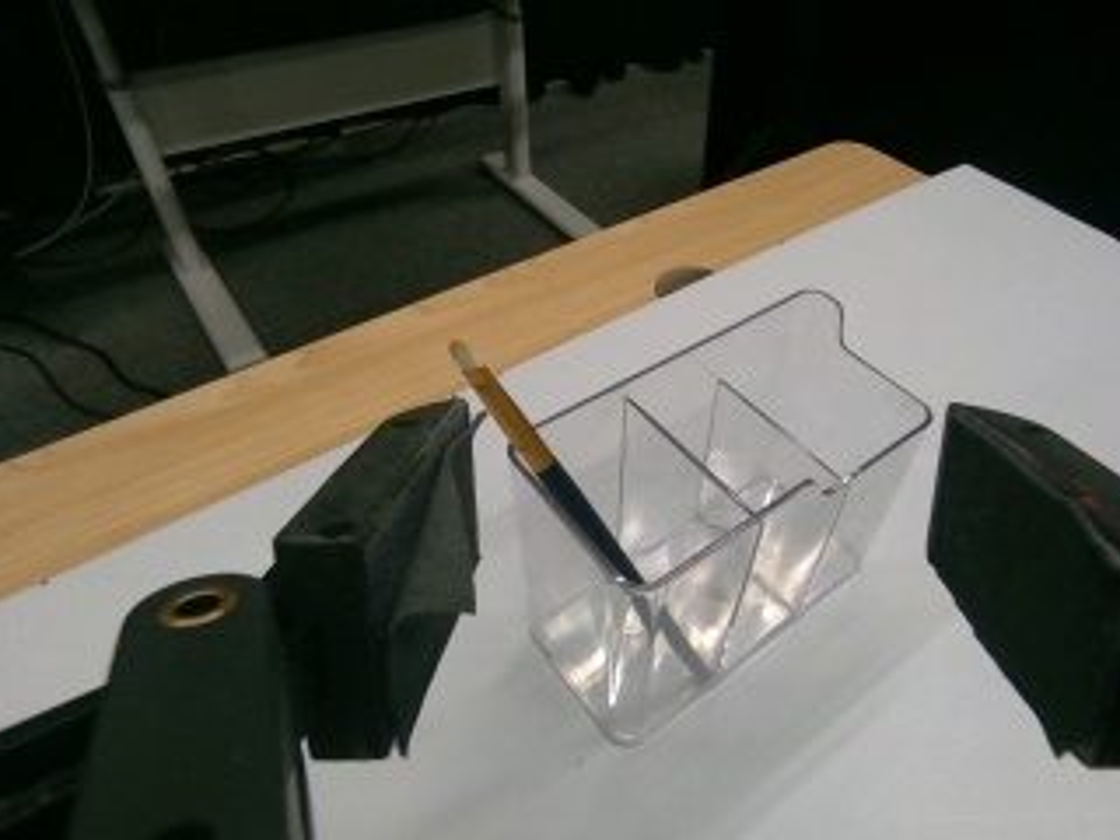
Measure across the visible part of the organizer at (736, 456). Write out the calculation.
True span ≈ 15.2 cm
Edge pixels: (529, 632), (870, 365)
Apparent span = √((870 - 529)² + (632 - 365)²) = 433 px
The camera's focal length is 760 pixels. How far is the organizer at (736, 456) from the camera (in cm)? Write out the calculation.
Depth = focal length · true span / apparent span = 760 · 15.2 / 433 = 26.7 cm
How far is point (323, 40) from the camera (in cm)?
145.5
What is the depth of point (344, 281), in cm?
154.5
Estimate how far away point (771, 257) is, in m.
0.456
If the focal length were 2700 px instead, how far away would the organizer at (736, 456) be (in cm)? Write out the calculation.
Depth = focal length · true span / apparent span = 2700 · 15.2 / 433 = 94.8 cm
